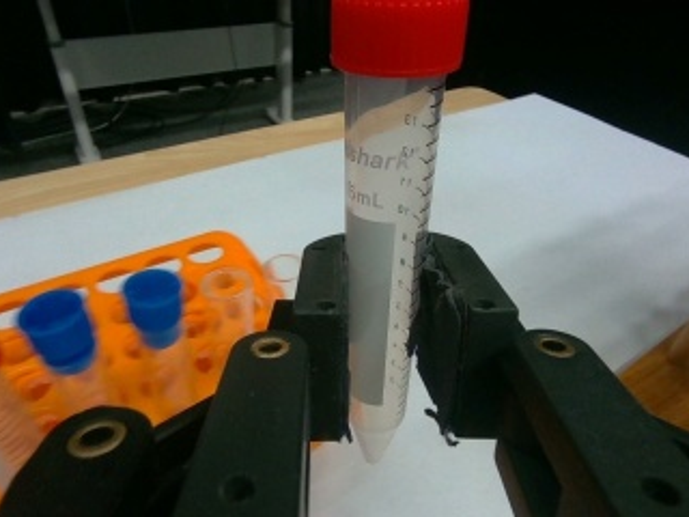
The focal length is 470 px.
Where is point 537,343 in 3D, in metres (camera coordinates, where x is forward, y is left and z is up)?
(0.066, -0.027, -0.012)

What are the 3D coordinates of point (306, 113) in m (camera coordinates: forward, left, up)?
(2.031, 0.165, 0.634)

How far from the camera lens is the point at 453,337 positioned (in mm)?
73

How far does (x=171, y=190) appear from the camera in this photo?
14.73 inches

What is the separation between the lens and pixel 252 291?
8.73 inches

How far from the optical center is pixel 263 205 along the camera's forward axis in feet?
1.209

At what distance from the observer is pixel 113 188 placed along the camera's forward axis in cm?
40.5

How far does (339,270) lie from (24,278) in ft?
0.924

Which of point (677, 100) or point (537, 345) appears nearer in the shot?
point (537, 345)

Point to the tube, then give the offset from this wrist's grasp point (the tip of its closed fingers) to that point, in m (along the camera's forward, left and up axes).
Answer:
(390, 246), offset (-0.034, 0.001, 0.009)

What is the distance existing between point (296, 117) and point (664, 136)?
140.1 centimetres

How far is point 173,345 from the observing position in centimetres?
13.8

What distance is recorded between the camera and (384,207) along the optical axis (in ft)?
0.246

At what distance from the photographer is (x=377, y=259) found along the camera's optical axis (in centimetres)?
8.1

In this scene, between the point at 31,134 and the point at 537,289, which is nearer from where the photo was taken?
the point at 537,289

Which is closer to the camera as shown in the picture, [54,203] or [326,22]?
[54,203]

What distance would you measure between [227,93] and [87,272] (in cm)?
209.6

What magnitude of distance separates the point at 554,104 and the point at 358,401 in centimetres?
61.2
